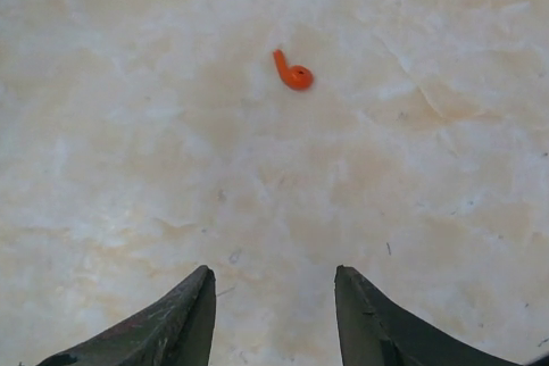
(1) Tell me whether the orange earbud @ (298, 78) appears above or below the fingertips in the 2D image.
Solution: The orange earbud @ (298, 78) appears above the fingertips in the 2D image.
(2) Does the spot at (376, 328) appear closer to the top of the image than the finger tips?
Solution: No.
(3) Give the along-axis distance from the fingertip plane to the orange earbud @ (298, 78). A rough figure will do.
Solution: Looks like 0.16 m.
